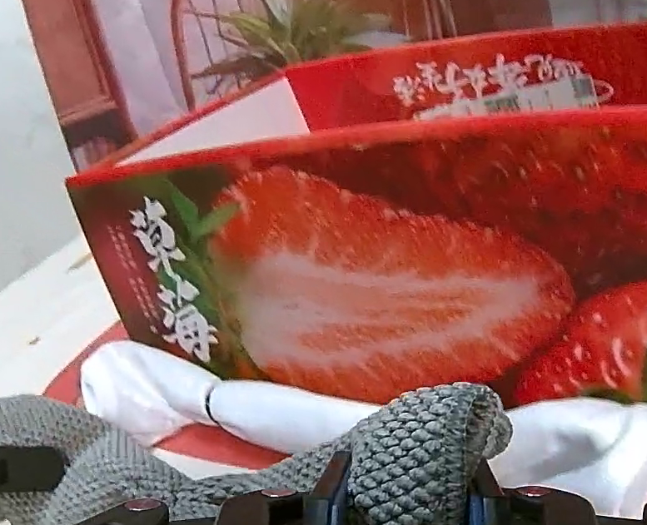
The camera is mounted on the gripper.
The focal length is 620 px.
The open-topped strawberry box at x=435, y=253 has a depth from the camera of 220 millimeters.
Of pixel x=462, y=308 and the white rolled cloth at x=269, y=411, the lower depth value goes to pixel x=462, y=308.
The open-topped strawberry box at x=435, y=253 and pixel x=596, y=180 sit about 65 millimeters from each other.
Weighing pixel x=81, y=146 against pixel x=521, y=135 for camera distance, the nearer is pixel x=521, y=135.
